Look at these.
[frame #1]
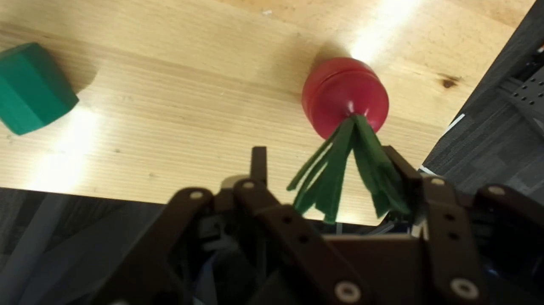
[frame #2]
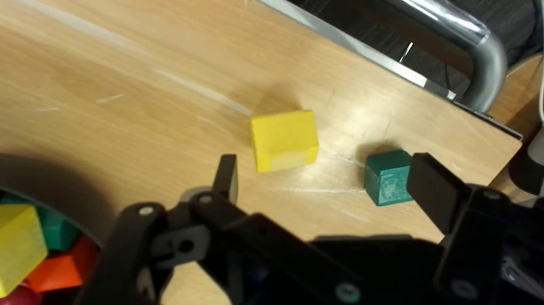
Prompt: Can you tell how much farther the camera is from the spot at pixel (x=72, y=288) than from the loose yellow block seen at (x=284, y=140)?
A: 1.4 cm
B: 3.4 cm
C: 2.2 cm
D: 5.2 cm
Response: B

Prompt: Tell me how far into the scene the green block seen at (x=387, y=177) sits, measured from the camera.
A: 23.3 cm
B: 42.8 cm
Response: A

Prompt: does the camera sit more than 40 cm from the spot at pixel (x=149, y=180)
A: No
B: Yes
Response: A

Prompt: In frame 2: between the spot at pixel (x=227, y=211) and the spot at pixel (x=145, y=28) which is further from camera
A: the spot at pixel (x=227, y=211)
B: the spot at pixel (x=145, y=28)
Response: B

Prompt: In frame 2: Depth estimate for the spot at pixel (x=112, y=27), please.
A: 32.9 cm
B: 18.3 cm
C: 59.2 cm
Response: B

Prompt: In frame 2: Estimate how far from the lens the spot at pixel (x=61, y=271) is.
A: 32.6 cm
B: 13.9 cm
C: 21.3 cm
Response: C

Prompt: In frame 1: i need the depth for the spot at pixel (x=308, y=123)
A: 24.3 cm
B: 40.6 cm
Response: A

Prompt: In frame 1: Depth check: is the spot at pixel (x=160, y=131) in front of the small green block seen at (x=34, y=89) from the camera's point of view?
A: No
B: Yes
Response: A

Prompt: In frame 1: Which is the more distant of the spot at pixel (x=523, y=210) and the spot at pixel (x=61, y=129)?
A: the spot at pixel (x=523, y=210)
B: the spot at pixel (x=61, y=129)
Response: B

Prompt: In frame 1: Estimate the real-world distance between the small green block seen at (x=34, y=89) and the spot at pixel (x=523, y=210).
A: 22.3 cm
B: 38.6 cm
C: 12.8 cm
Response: A

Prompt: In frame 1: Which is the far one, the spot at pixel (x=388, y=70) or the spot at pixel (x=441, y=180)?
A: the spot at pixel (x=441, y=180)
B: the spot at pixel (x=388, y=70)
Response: B

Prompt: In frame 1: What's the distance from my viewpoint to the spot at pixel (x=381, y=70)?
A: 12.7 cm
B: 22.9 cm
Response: B

